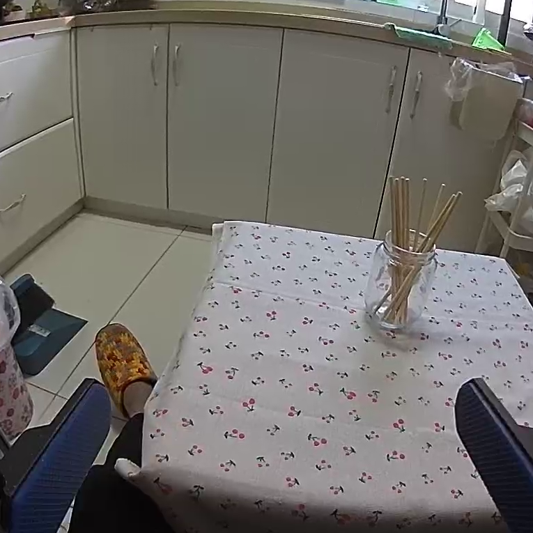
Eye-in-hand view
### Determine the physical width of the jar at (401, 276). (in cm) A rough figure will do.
About 8cm.

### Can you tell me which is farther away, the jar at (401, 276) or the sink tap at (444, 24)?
The sink tap.

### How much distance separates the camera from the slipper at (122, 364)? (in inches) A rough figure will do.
About 34in.

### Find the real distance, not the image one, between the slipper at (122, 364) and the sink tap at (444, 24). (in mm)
About 1532mm.

